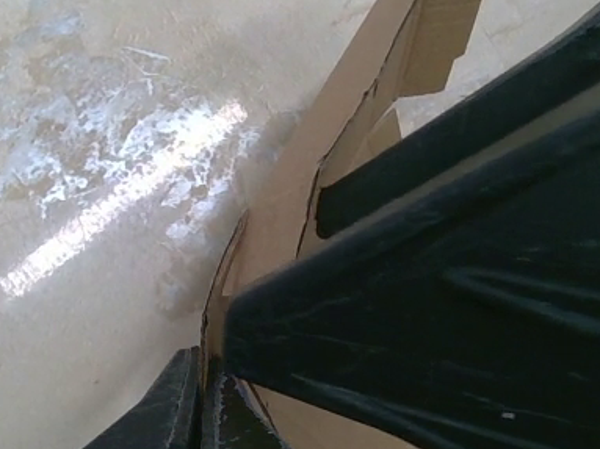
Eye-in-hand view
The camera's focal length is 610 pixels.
The camera is separated from the surface at (x=384, y=251) by 7.8 centimeters.
The surface at (x=71, y=138) is at a depth of 25.9 centimeters.
Of the surface at (x=583, y=305) and the surface at (x=223, y=226), the one farther from the camera is the surface at (x=223, y=226).
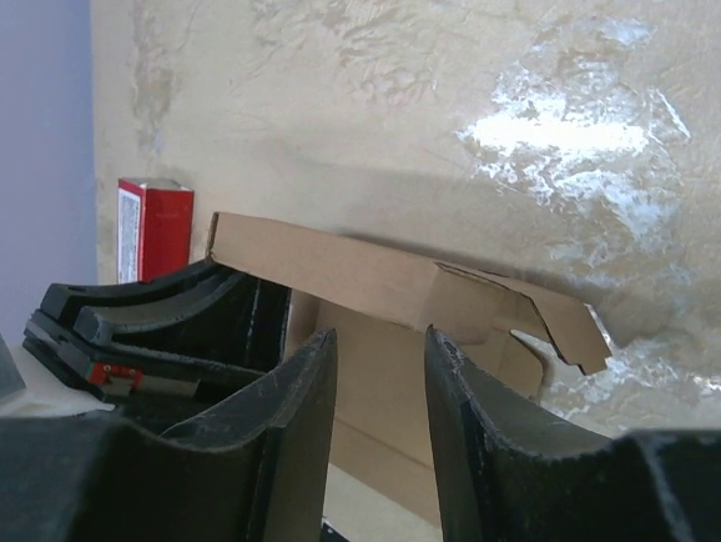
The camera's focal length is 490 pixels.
The camera is separated from the surface at (x=711, y=332) by 17.7 centimeters.
The surface at (x=618, y=170) is at a depth of 19.4 centimeters.
Of the surface at (x=588, y=311) and the surface at (x=122, y=61), the one farther from the camera is the surface at (x=122, y=61).
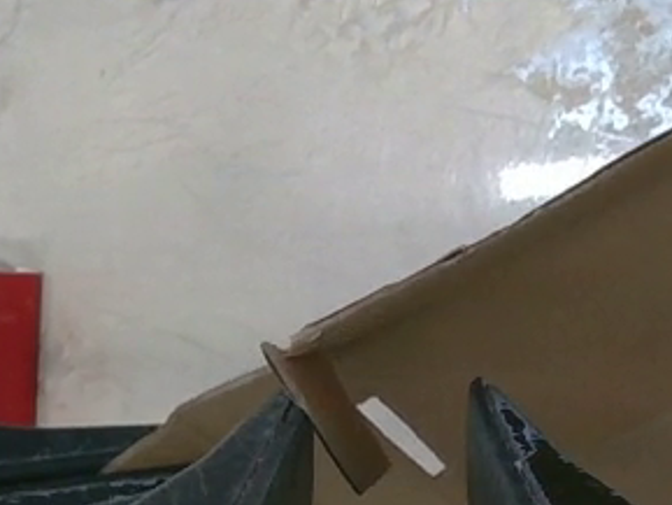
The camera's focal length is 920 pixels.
The camera is separated from the surface at (x=308, y=150) by 33.2 centimeters.
The surface at (x=315, y=231) is at a depth of 32.9 centimeters.
Of the surface at (x=612, y=292) and the surface at (x=5, y=208), the one farther from the camera is the surface at (x=5, y=208).
